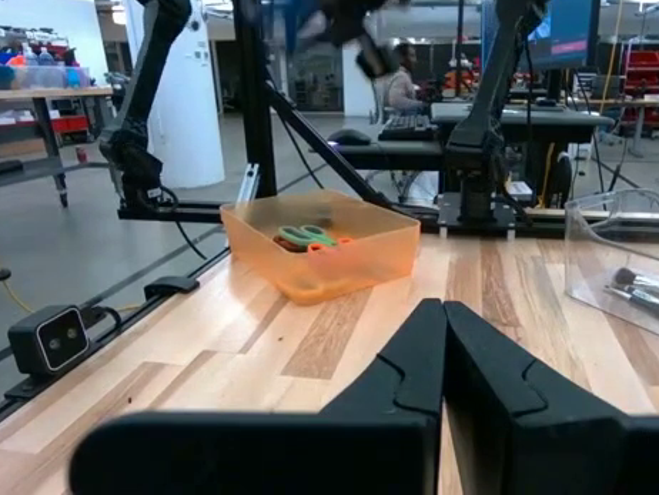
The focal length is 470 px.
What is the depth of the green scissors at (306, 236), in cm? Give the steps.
Real span ≈ 6.7 cm
Opposite edges: (281, 236), (328, 236)
Span in pixels = 328 - 281 = 47 px
Distance from the camera = focal length · real span / span in pixels = 470 · 6.7 / 47 = 67.0 cm
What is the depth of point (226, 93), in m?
4.581
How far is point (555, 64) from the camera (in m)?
1.132
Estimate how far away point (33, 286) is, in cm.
242.4
